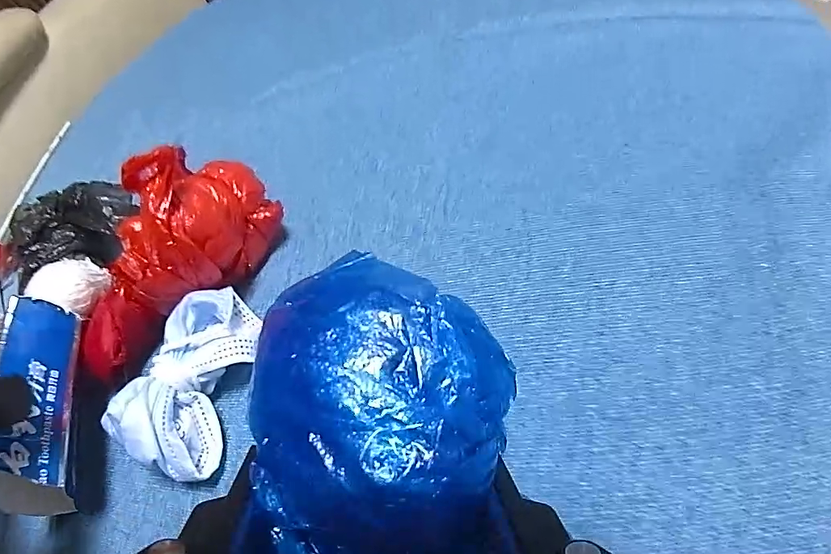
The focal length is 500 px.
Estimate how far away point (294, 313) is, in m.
0.102
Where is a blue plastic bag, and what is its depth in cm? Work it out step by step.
Position in the image: (384, 389)
Opposite edges: (258, 447), (493, 475)
Span in pixels = sqrt((493 - 258)^2 + (475 - 447)^2) = 237 px
Physical span: about 4.7 cm
Depth = focal length * physical span / span in pixels = 500 * 4.7 / 237 = 9.9 cm
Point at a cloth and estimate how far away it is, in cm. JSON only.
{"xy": [159, 418], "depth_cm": 16.0}
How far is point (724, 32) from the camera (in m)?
0.165
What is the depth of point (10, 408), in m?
0.140
